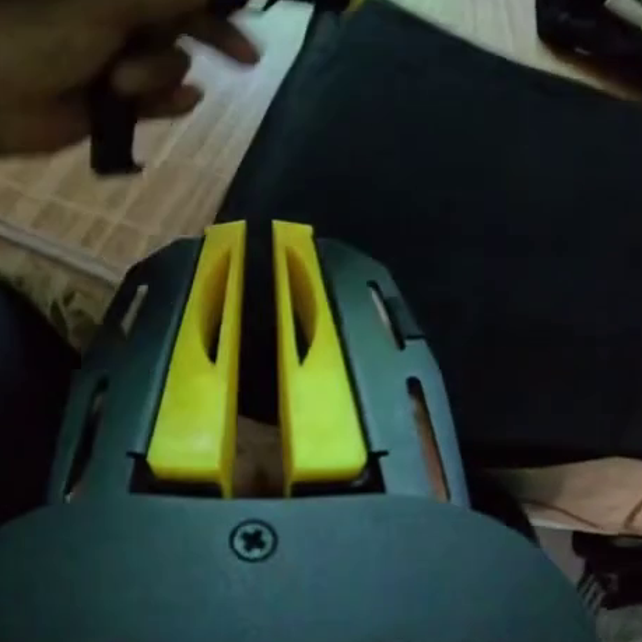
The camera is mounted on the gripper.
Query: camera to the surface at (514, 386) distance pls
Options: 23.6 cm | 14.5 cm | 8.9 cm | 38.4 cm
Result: 23.6 cm
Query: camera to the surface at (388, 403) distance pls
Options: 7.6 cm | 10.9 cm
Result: 7.6 cm
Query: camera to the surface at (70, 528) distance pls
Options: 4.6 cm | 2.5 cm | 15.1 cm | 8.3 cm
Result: 4.6 cm
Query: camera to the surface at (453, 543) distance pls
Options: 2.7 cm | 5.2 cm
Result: 5.2 cm
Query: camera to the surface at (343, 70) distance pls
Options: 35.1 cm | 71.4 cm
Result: 35.1 cm
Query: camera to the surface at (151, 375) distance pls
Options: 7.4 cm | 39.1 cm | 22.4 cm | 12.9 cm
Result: 7.4 cm
